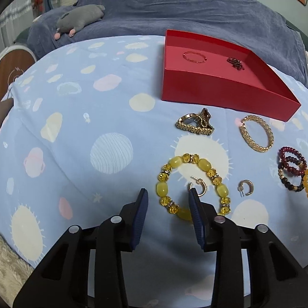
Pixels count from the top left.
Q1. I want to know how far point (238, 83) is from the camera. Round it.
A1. 0.14 meters, roughly.

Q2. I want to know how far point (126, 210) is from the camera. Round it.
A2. 0.09 meters, roughly.

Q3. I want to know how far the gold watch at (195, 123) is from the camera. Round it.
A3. 0.17 meters, roughly.

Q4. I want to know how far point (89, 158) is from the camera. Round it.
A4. 0.14 meters, roughly.

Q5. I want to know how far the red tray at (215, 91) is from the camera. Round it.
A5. 0.16 meters, roughly.

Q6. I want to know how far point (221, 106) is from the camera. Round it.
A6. 0.18 meters, roughly.

